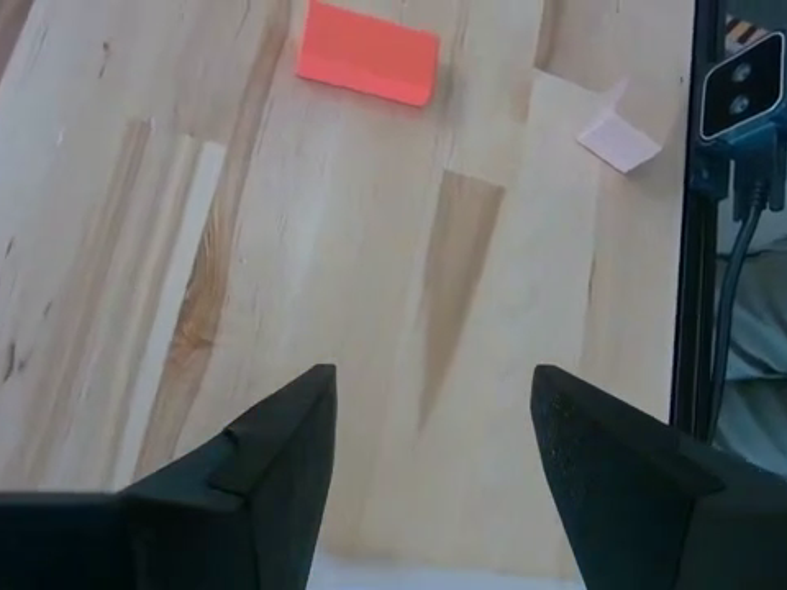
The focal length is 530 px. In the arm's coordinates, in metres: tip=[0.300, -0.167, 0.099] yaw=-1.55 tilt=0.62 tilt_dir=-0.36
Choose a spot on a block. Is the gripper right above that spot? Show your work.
Block: at (371, 56)
Where the gripper would land: (348, 405)
Error right in the picture ≈ 0.004 m
Error up in the picture ≈ 0.150 m
Picture right, in the arm's axes = (cos(yaw), sin(yaw)) = (cos(-1.55), sin(-1.55)) = (0.021, -1.000)
Picture up, in the arm's axes = (-sin(yaw), cos(yaw)) = (1.000, 0.021)
Move = error right × picture right + error up × picture up = 0.004 × (0.021, -1.000) + 0.150 × (1.000, 0.021) = (0.150, -0.001) m
Goal = tip + move = (0.300, -0.167) + (0.150, -0.001) = (0.450, -0.168) m
Distance to move = √(0.150² + (-0.001)²) = 0.150 m
Lined up (within 0.02 m)? 0.150 ≥ 0.02, so no
